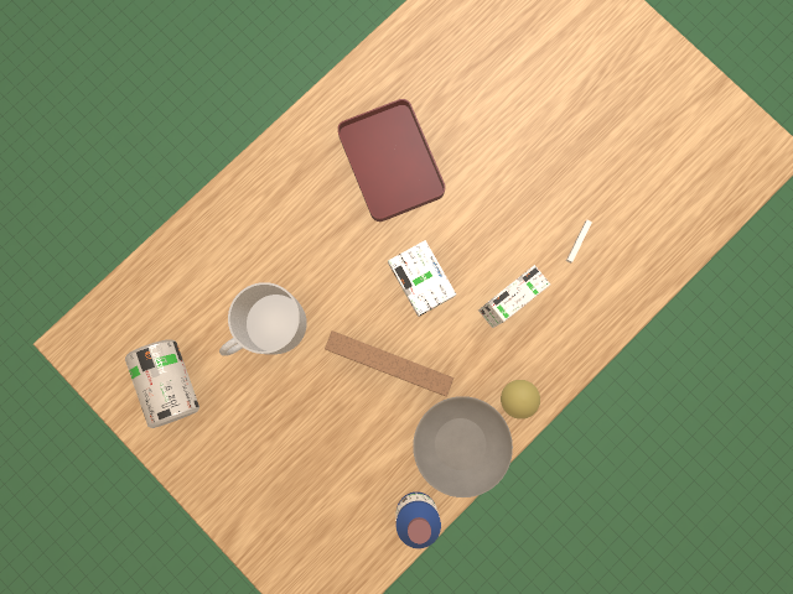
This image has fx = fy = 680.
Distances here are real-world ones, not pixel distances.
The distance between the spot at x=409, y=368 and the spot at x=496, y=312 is 13.9 cm.
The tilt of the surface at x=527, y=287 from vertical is 90°.
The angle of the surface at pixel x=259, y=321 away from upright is 90°.
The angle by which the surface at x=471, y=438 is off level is 0°.
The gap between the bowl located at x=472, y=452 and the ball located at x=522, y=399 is 1.1 cm.
